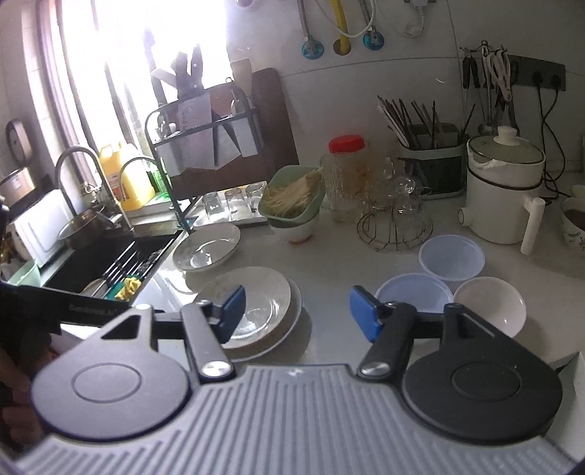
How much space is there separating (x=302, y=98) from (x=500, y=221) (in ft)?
1.822

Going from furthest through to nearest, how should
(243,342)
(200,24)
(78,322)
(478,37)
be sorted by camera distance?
(200,24)
(478,37)
(243,342)
(78,322)

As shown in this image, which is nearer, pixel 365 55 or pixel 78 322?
pixel 78 322

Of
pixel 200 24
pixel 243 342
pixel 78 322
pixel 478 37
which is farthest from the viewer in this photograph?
pixel 200 24

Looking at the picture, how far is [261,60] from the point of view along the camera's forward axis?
2.028 ft

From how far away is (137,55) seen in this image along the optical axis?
737mm

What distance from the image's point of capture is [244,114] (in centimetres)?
55.5

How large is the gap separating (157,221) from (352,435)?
1.028m

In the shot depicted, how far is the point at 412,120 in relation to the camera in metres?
0.582

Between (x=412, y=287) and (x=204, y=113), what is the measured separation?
556mm

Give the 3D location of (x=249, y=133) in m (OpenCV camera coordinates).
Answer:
(-0.104, -0.205, 0.582)

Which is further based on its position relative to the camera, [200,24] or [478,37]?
[200,24]

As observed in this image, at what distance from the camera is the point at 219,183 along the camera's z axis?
0.719 meters

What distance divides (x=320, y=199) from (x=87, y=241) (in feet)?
3.287

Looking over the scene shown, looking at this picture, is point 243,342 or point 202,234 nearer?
point 243,342

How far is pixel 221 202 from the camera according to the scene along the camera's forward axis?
0.771 metres

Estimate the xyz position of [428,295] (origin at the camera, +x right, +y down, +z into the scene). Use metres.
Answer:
(0.205, 0.109, 0.369)

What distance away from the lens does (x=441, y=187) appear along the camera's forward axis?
0.607m

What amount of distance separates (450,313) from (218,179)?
0.698 metres

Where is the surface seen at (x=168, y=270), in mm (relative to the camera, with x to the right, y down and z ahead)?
(-323, 118, 630)

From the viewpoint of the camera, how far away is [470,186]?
17.92 inches

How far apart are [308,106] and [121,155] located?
28.93 inches

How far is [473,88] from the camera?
506 millimetres
